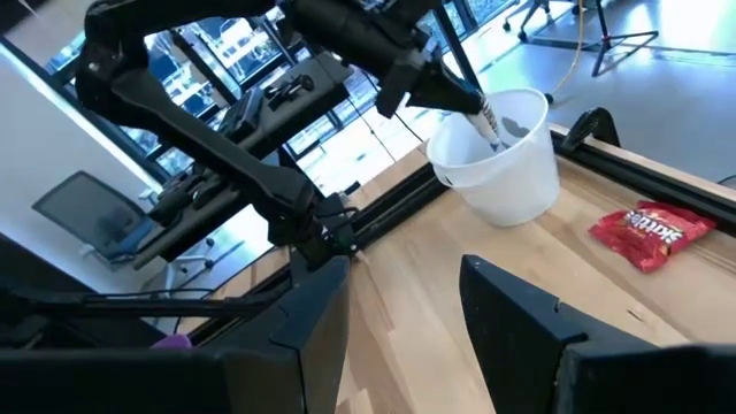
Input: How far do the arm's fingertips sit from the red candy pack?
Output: 33.5 centimeters.
